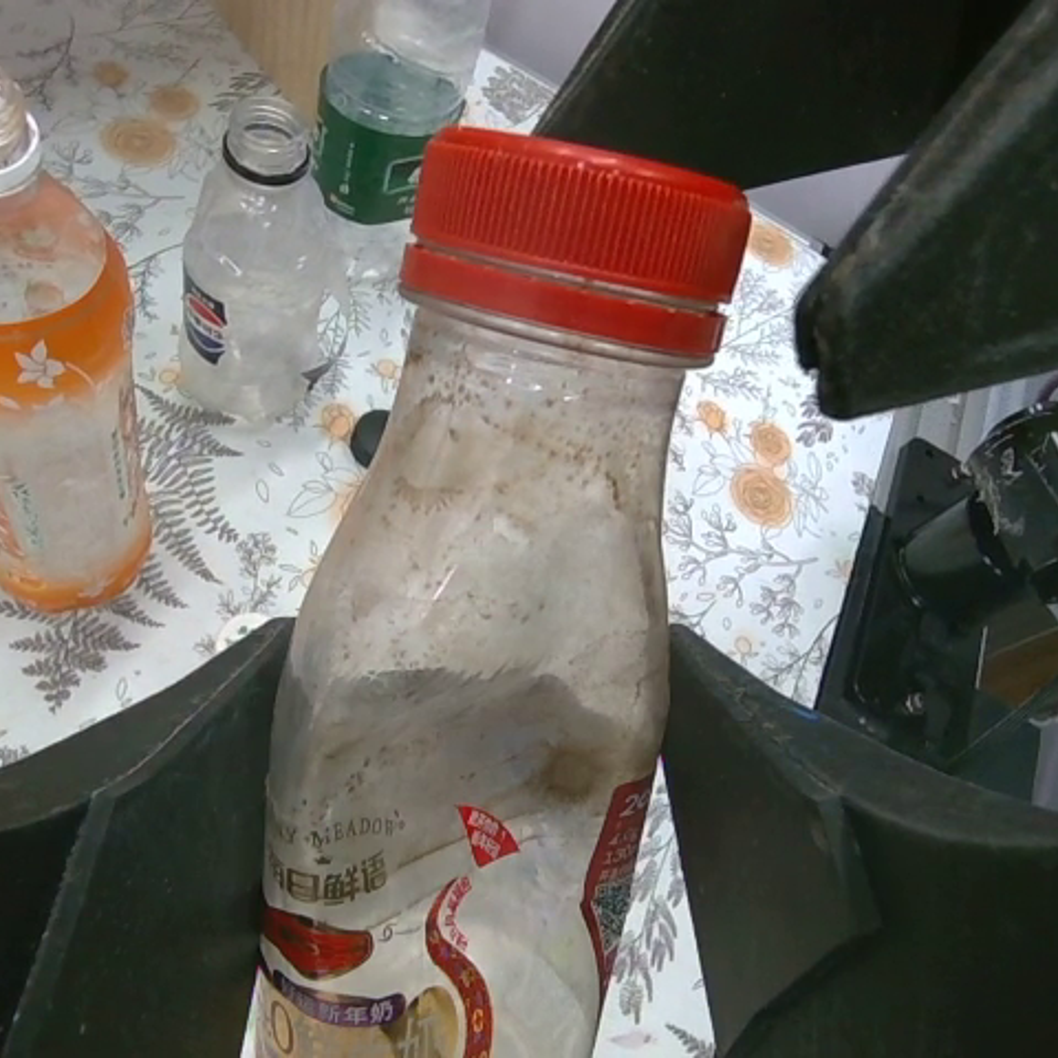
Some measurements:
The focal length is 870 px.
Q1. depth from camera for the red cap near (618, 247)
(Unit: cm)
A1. Approximately 9 centimeters

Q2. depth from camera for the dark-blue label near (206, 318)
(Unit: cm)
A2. Approximately 35 centimeters

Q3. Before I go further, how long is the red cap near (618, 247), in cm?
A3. Approximately 4 centimeters

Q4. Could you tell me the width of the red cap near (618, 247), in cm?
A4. Approximately 2 centimeters

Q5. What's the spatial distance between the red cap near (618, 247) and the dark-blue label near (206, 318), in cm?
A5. Approximately 30 centimeters

